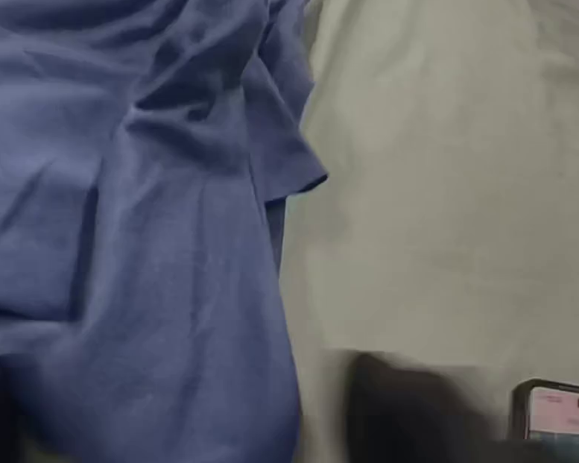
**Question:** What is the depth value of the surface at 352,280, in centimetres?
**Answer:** About 15.9 centimetres

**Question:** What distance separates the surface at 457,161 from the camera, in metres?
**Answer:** About 0.211 metres

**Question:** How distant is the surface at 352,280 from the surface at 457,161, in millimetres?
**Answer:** About 98 millimetres

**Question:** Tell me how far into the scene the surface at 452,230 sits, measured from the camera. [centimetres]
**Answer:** About 18.6 centimetres

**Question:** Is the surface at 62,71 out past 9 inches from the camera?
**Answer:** No

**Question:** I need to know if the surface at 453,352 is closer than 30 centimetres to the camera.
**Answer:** Yes

